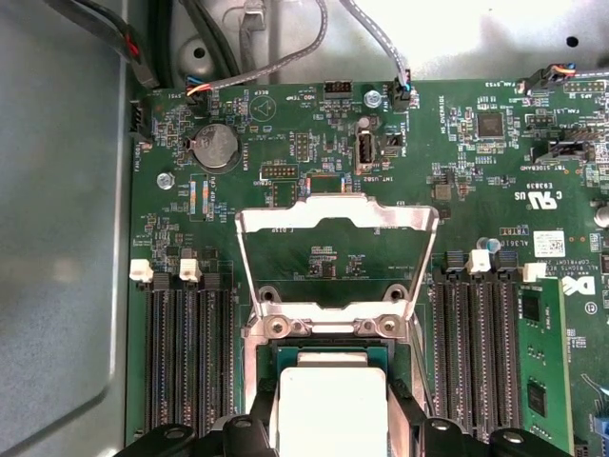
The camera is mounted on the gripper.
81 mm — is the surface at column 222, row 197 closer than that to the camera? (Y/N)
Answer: N.
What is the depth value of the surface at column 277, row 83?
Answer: About 185 mm.
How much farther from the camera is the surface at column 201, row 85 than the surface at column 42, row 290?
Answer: About 35 mm.
